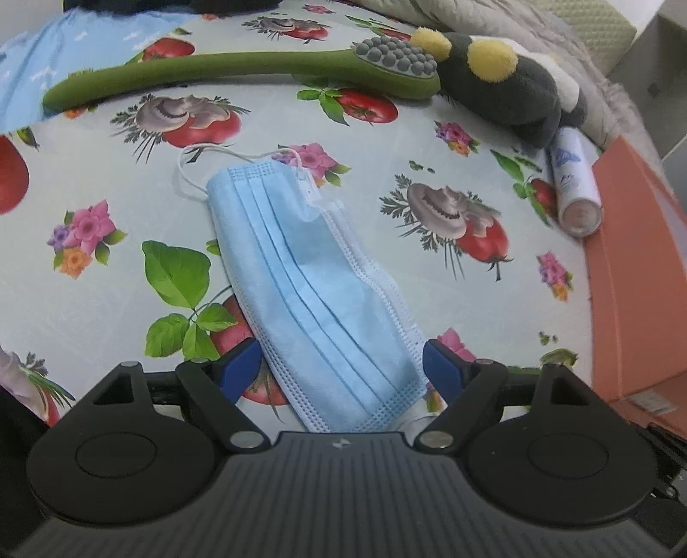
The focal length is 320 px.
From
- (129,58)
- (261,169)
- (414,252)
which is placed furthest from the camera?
(129,58)

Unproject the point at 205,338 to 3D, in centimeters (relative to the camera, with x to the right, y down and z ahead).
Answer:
(-7.3, 3.7, 15.9)

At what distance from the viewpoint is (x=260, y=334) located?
0.163 metres

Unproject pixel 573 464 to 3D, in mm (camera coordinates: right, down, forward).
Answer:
(46, 39, 42)

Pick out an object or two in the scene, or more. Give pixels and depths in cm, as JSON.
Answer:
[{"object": "light blue face mask", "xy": [309, 292], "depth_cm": 17.3}, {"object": "green long-handled brush", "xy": [241, 72], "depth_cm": 26.2}, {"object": "dark grey plush toy", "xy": [507, 81], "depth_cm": 26.6}]

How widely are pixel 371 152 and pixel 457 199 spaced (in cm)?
8.8

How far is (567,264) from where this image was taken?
283mm

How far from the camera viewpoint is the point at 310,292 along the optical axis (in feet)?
0.568

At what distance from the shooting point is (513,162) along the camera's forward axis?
1.121ft

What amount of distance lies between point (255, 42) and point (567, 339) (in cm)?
47.7

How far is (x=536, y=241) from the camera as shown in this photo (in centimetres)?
28.2

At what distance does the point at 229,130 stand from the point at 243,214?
104mm

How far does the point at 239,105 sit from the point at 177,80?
0.248ft

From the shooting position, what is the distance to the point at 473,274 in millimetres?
232

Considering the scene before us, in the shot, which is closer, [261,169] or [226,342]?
[226,342]

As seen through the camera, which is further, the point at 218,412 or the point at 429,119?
the point at 429,119

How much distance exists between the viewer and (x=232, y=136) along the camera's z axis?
23.3 cm

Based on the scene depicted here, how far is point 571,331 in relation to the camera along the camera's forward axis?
238 millimetres
